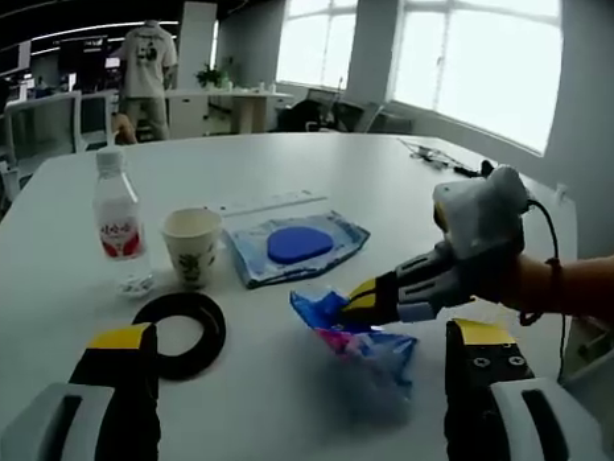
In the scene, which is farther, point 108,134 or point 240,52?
point 240,52

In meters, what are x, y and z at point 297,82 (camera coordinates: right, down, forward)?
(-0.119, -2.211, 3.789)

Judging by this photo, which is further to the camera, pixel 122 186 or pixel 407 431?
pixel 122 186

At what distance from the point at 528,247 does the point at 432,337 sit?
1.548 ft

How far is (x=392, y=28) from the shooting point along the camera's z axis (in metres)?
2.258

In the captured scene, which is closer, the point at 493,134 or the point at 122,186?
the point at 122,186

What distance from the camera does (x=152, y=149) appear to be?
76.4 cm

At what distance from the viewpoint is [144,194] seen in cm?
50.7

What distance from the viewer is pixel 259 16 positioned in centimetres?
405.2

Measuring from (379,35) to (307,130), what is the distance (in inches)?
55.62

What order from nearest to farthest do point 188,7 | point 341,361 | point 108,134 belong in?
point 341,361, point 108,134, point 188,7

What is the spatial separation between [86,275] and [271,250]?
271 millimetres

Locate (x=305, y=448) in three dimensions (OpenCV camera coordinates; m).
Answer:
(0.002, 0.181, 0.180)

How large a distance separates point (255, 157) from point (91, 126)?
5.083 ft

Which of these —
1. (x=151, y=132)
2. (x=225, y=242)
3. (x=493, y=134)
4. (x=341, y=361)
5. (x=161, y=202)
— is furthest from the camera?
(x=151, y=132)

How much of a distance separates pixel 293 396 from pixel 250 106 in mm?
3656

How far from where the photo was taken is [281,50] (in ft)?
12.658

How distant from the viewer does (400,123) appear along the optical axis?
2.290 m

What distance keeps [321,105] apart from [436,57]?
1279 mm

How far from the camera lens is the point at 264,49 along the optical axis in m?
4.157

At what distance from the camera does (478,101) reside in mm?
1934

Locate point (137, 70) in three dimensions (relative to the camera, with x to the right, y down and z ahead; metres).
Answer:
(-1.445, -1.349, 1.785)

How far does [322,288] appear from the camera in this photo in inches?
13.97
